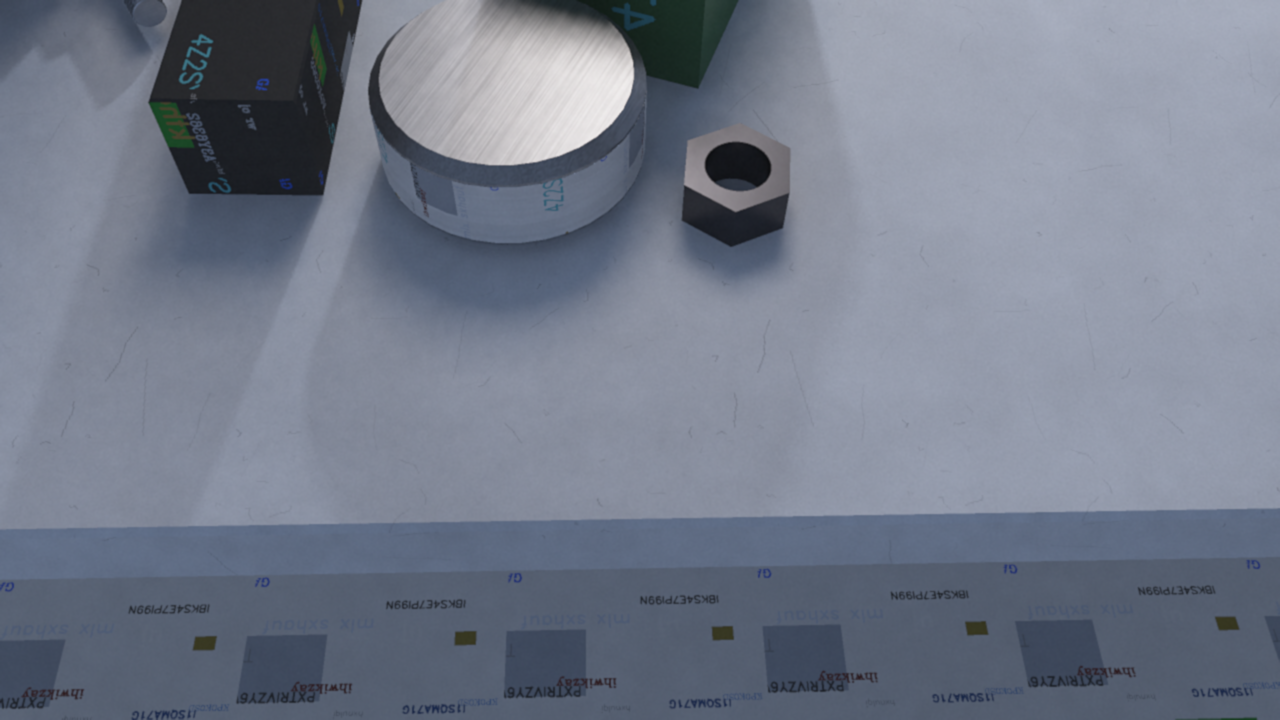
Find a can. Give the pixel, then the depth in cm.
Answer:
(509, 117), 34.7 cm

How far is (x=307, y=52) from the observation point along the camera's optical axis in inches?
13.92

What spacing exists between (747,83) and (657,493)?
6.36 inches

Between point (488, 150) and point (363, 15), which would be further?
point (363, 15)

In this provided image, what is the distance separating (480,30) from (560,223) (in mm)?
67

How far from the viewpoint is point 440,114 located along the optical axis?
0.347m

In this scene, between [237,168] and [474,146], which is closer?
[474,146]

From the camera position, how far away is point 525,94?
35.3 cm

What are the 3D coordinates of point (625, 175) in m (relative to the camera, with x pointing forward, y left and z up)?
(0.364, 0.004, 0.057)

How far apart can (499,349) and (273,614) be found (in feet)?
3.148

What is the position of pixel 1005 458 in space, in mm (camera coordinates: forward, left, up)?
(327, -101, -27)

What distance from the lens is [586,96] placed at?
35.3 cm

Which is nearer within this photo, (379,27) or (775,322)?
(775,322)

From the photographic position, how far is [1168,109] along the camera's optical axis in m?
0.404

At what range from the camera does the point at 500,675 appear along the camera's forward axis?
3.851 ft

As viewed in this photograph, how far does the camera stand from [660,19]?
38.5 cm

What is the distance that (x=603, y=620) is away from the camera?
120.7cm

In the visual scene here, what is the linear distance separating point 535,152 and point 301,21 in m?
0.087
